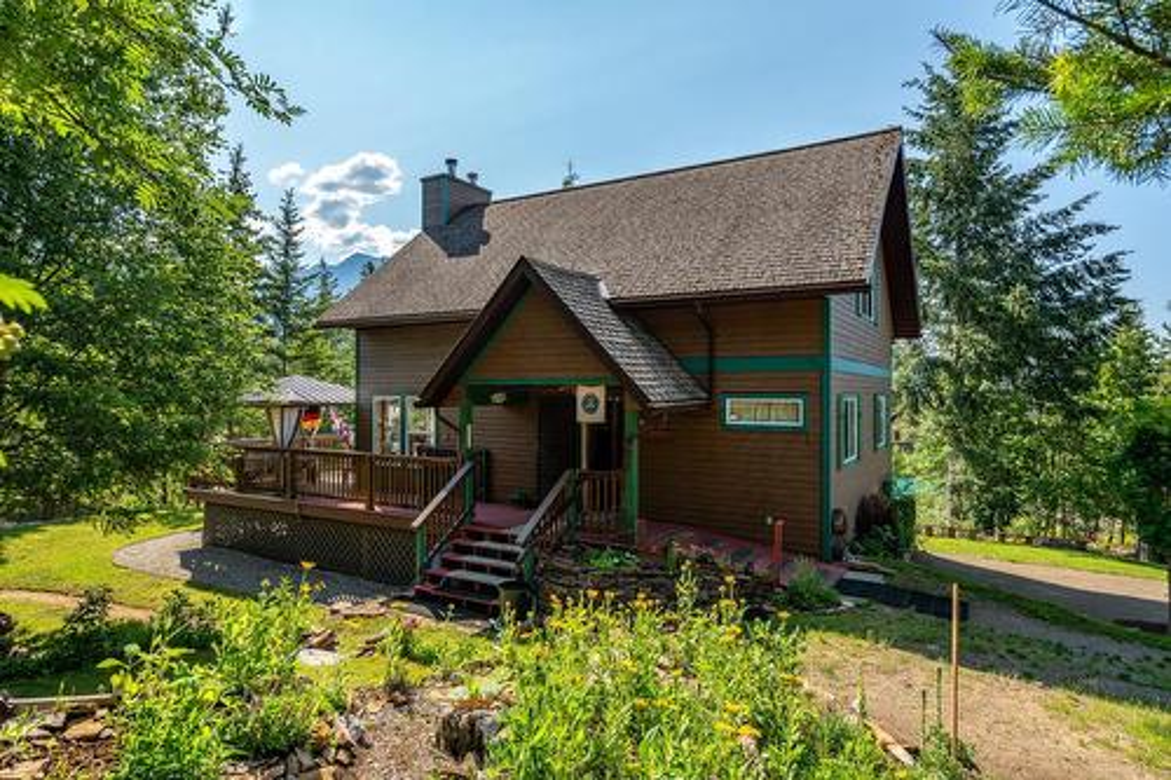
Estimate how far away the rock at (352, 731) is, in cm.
473.8
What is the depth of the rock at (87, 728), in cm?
437.5
